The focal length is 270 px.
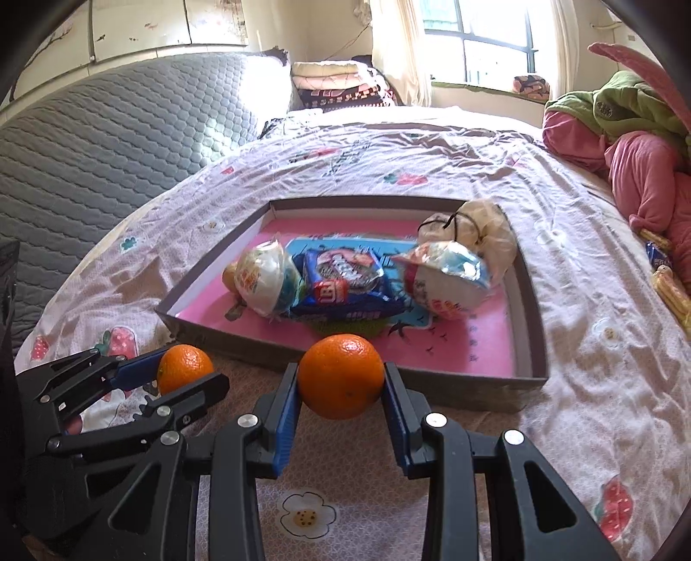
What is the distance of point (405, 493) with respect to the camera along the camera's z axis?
11.1 centimetres

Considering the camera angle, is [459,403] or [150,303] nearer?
[459,403]

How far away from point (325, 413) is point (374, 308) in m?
0.08

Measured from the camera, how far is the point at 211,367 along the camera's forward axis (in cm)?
14.2

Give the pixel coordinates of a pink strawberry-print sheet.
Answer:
(388,172)

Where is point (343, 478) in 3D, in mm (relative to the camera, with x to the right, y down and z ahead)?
(0, 98, 124)

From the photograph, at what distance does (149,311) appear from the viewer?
264mm

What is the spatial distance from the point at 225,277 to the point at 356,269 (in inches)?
5.14

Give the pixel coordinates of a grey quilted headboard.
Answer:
(108,143)

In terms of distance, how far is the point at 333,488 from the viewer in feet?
0.40

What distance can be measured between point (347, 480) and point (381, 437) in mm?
32

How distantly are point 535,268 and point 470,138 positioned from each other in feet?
1.88

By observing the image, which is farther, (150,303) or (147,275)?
(147,275)

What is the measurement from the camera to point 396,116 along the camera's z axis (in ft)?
3.06

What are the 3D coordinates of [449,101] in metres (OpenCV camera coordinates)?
(1.048, -1.977, 1.893)

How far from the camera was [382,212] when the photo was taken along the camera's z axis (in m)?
0.31

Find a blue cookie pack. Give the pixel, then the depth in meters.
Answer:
(343, 289), 0.158 meters

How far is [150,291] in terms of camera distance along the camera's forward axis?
293 millimetres

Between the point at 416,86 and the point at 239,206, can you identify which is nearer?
the point at 239,206

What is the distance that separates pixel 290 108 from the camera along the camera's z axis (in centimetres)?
133.7

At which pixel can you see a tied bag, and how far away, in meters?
[470, 228], 0.194 meters
